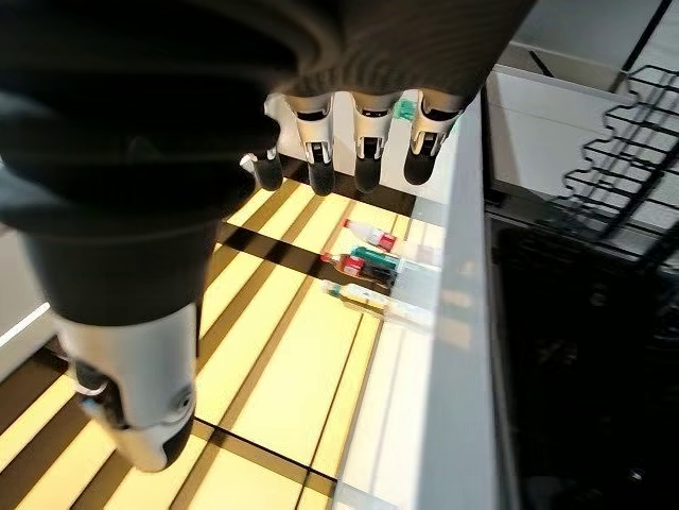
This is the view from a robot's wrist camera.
Prompt: Depth of the point at (319, 56) from the viewer?
Response: ~66mm

Prompt: How far would I have to move to get from the point at (435, 338) to the point at (295, 84) in a straight line?
Response: ~177mm

Prompt: Is the separation between the point at (596, 221) and the camera under 600mm? Yes or no?
Response: Yes

Prompt: Between the point at (128, 328) and the point at (276, 73), what's the distance?
Response: ~54mm

Prompt: Let me know the depth of the point at (128, 328).
Response: ~64mm

